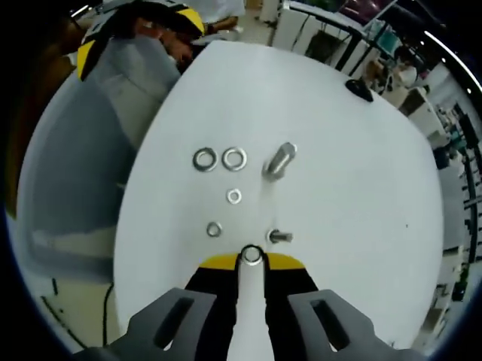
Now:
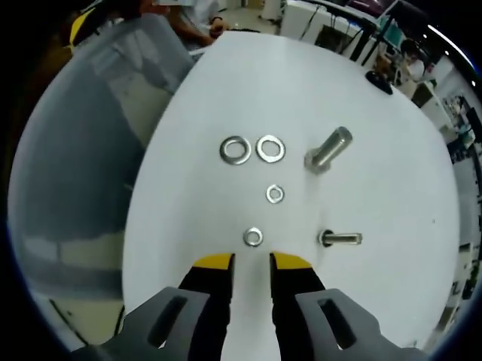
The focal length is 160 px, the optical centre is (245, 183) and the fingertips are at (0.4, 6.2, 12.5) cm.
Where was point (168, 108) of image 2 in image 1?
[154, 122]
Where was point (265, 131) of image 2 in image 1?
[232, 143]
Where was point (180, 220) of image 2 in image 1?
[160, 216]
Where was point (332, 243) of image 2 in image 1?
[278, 240]
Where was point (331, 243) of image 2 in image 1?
[277, 240]
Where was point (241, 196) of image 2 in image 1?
[207, 197]
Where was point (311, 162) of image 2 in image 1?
[267, 171]
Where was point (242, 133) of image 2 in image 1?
[212, 145]
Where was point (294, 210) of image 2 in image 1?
[249, 210]
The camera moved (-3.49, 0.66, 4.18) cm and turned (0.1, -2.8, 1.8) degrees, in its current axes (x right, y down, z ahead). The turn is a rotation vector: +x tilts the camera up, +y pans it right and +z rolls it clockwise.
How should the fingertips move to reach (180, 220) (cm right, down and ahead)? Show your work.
In image 1: (160, 216)
Lens distortion: too large to triangulate
Depth ≈ 15.1 cm
Right of the camera ≈ -6.7 cm
Down from the camera ≈ 3.8 cm
Offset = (right, down, depth) - fingertips = (-6.7, 3.8, 15.1) - (0.4, 6.2, 12.5) = (-7.1, -2.4, 2.6) cm
If I closed now, would that point be between the fingertips? no
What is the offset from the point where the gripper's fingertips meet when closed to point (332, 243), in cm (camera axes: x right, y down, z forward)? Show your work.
In image 1: (278, 240)
Lens distortion: too large to triangulate
Depth ≈ 13.1 cm
Right of the camera ≈ 8.4 cm
Down from the camera ≈ 5.8 cm
Offset = (right, down, depth) - fingertips = (8.4, 5.8, 13.1) - (0.4, 6.2, 12.5) = (8.0, -0.4, 0.6) cm
If I closed now, would that point be between the fingertips? no
